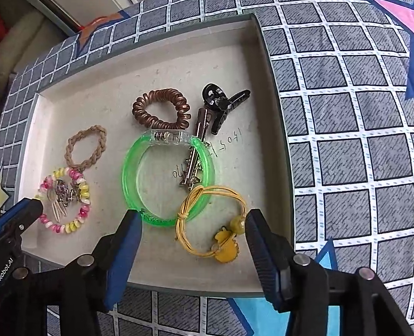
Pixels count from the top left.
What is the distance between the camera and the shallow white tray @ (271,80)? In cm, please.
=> 15.1
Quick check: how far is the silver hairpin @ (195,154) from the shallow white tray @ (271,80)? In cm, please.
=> 7.8
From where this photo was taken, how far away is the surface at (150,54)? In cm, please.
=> 20.7
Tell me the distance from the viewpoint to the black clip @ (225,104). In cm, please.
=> 17.2
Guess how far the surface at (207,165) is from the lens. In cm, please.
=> 16.3
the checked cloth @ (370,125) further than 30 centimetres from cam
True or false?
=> False
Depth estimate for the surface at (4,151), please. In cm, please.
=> 30.4
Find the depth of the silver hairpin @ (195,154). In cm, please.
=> 17.5
